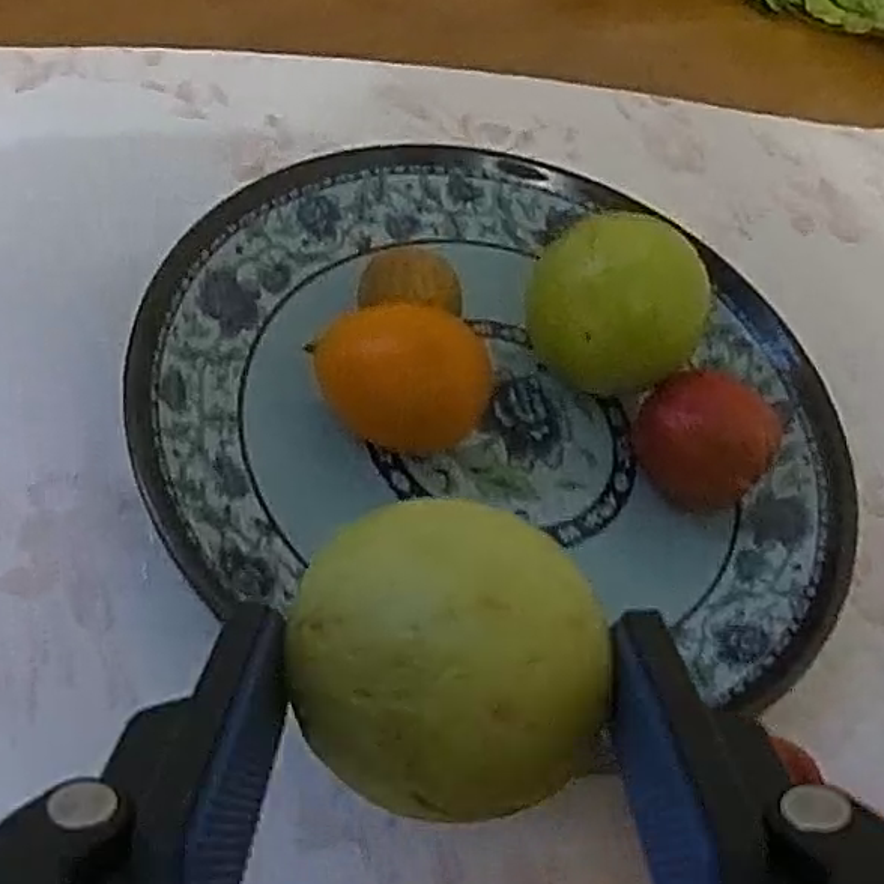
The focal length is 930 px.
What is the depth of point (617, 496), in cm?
21.4
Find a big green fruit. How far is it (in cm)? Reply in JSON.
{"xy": [447, 644], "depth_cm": 10.1}
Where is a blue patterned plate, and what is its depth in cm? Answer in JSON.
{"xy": [247, 468], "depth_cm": 19.2}
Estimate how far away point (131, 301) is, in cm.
22.2
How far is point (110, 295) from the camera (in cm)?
22.1
